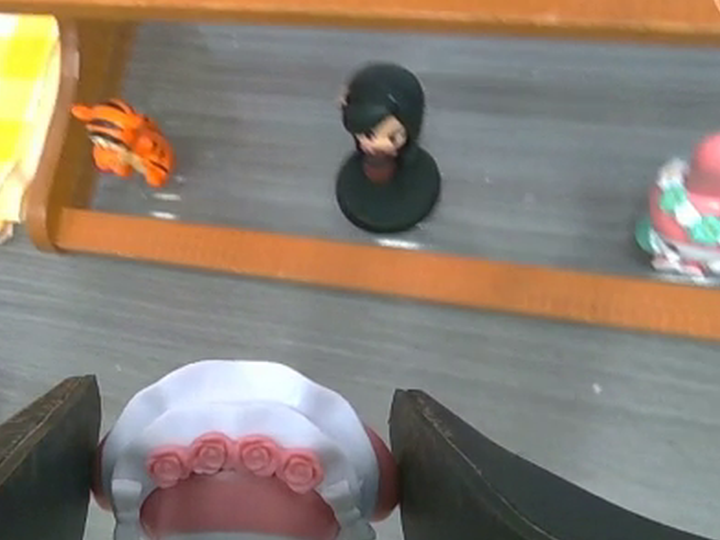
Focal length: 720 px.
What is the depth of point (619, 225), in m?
0.31
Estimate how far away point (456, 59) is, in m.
0.35
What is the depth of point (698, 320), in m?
0.28
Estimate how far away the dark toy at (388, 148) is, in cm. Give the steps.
Real span: about 7.2 cm
Opposite edges: (388, 65), (388, 232)
Span in pixels = 232 - 65 = 167 px
Distance = focal length * real span / span in pixels = 720 * 7.2 / 167 = 31.0 cm
